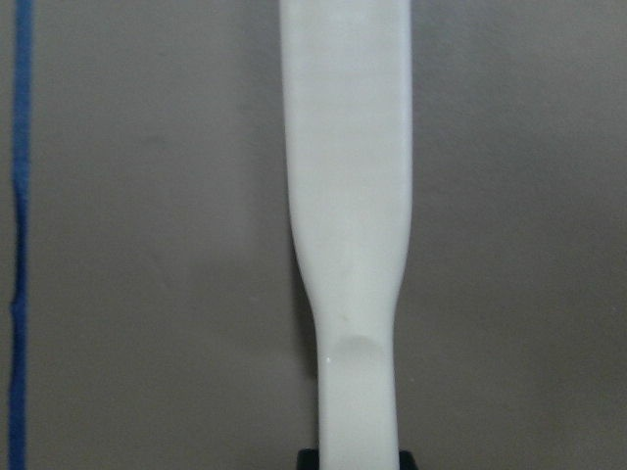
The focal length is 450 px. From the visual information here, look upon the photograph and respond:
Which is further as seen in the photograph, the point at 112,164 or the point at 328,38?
the point at 112,164

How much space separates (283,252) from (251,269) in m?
0.018

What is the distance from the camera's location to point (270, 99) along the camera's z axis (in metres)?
0.216

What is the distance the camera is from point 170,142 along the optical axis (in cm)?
22.2

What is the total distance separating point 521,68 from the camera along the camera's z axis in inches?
8.04

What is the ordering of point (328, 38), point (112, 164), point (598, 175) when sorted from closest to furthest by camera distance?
point (328, 38) → point (598, 175) → point (112, 164)

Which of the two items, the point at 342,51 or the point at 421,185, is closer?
the point at 342,51

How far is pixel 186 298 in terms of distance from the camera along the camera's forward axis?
224 millimetres

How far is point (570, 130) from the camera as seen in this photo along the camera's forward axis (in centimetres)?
20.4

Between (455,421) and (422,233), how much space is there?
3.55 inches

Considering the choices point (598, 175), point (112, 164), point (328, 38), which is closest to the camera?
point (328, 38)

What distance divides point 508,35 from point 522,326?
133 mm

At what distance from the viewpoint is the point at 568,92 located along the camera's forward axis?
0.666 ft

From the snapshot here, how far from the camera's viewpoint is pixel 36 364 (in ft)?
0.769

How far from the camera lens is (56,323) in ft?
0.762

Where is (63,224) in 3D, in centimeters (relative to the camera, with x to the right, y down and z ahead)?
(-12.7, -0.4, 22.9)

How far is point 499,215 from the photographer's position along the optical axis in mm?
208

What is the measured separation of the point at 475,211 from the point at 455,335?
0.059 m

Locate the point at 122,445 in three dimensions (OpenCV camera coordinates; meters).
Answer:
(-0.098, 0.108, 0.231)

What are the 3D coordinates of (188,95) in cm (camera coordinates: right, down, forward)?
(-6.1, -6.7, 22.0)

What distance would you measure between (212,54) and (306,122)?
8.3 centimetres

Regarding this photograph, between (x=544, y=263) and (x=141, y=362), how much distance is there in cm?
20.0
